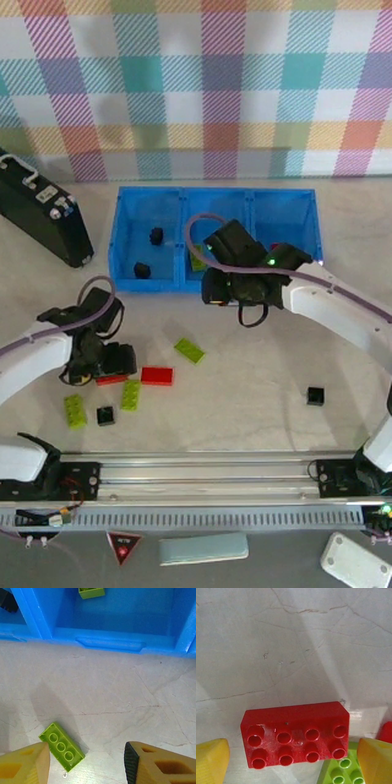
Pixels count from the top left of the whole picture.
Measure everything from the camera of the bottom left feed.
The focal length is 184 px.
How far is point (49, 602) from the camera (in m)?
0.190
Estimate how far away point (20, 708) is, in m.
0.280
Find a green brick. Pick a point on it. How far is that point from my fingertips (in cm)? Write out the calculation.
Where the fingertips would meet: pixel (87, 752), depth ≈ 9.3 cm
Green brick: pixel (61, 746), depth ≈ 25.2 cm
Ahead = object depth - fingertip depth = 25.2 - 9.3 = 15.9 cm
Right of the fingertips ≈ -3.2 cm
Down from the fingertips ≈ 5.3 cm
Total distance = √(ahead² + right² + down²) = √(15.9² + (-3.2)² + 5.3²) = 17.1 cm
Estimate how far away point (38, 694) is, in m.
0.273
